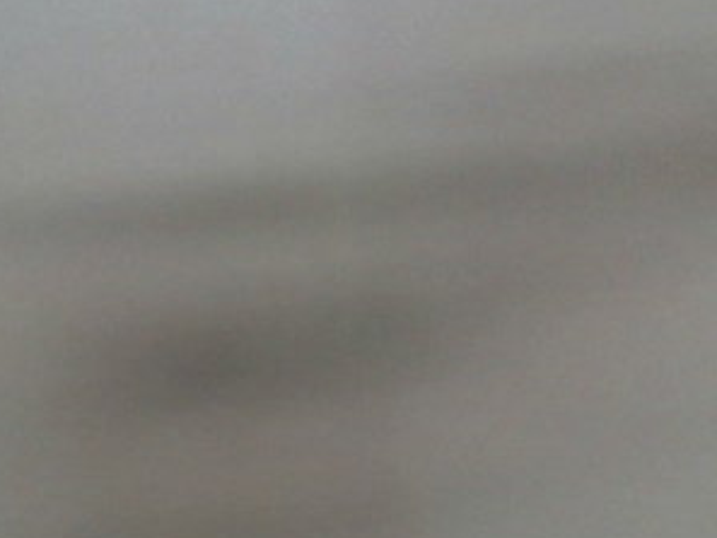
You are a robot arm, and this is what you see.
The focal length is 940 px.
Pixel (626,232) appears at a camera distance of 555 mm.
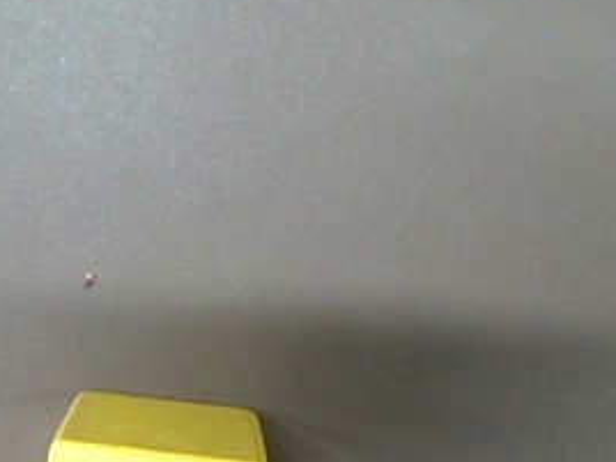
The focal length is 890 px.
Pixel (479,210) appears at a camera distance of 243 mm.
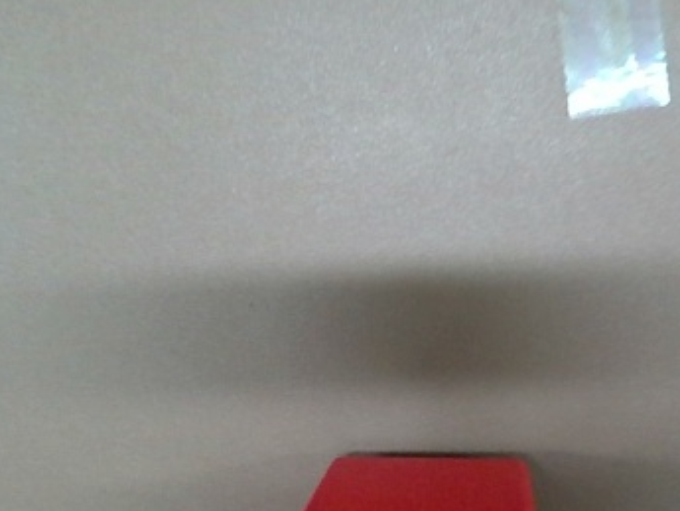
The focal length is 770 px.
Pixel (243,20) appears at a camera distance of 193 mm.
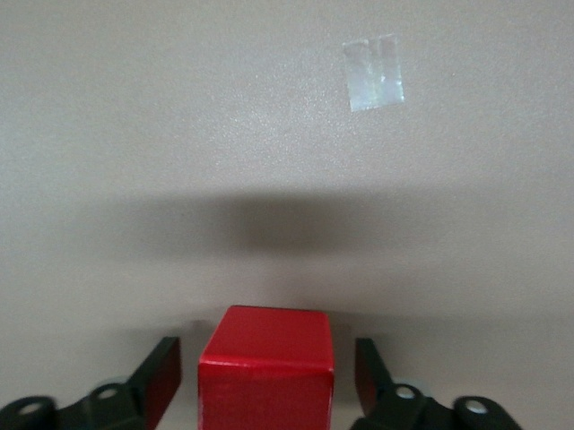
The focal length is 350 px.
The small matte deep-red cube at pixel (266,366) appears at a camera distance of 121 mm.
